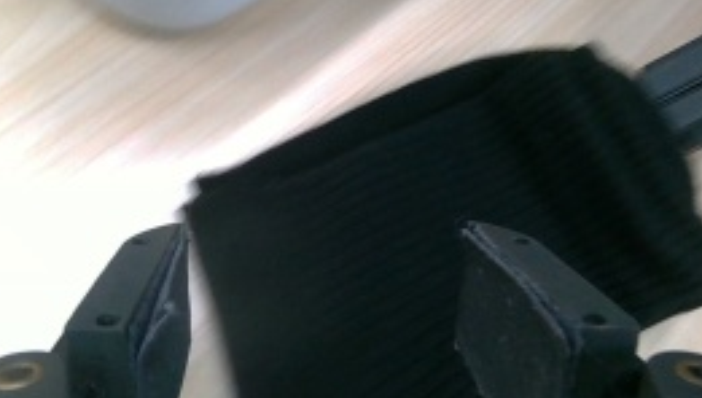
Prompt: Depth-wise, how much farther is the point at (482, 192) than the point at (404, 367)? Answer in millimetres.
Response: 26 mm

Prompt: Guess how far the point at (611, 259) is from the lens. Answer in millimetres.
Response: 168 mm

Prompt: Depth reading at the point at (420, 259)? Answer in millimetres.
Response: 159 mm

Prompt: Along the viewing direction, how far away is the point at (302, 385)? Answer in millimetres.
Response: 140 mm

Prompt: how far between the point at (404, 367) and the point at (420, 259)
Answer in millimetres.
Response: 29 mm

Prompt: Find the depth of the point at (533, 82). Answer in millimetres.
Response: 175 mm

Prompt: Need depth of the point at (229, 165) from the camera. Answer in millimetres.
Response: 159 mm

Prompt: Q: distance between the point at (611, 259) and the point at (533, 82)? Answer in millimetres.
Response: 53 mm

